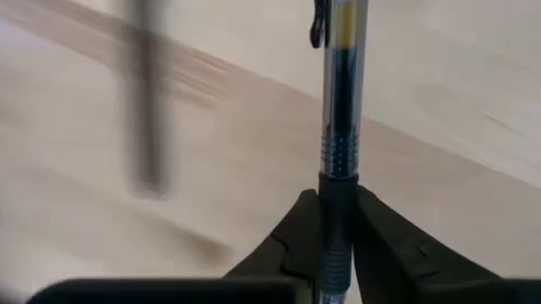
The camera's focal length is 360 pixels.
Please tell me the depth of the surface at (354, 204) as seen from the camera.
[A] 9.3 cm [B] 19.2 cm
[A] 9.3 cm
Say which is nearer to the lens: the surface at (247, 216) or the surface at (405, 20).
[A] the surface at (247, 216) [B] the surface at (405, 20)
[B] the surface at (405, 20)
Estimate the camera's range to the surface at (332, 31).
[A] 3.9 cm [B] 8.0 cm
[B] 8.0 cm
